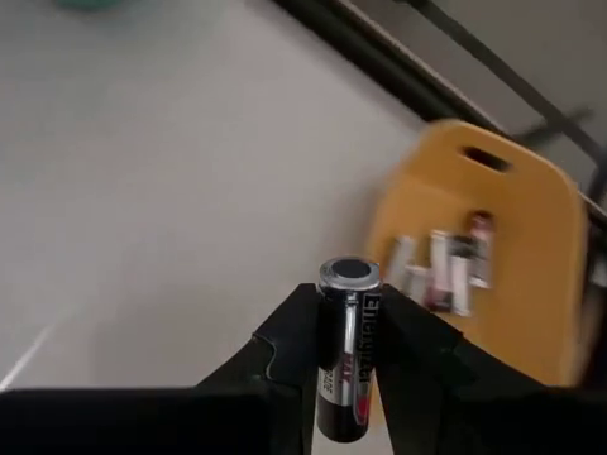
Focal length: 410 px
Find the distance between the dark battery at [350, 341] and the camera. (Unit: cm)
~9.2 cm

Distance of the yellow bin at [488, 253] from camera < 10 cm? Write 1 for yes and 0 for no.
0

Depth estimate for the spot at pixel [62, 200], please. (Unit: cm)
~20.7 cm

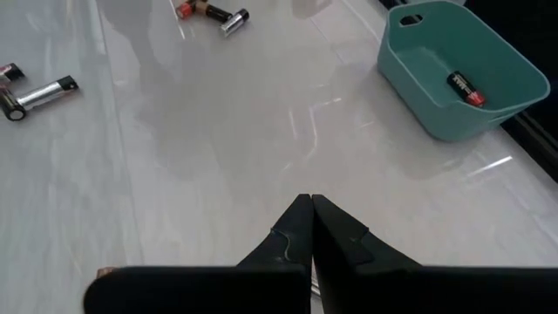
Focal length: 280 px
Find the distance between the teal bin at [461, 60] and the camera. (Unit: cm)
~32.1 cm

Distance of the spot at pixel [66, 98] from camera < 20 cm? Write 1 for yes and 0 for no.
0

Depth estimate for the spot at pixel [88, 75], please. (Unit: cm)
~29.4 cm

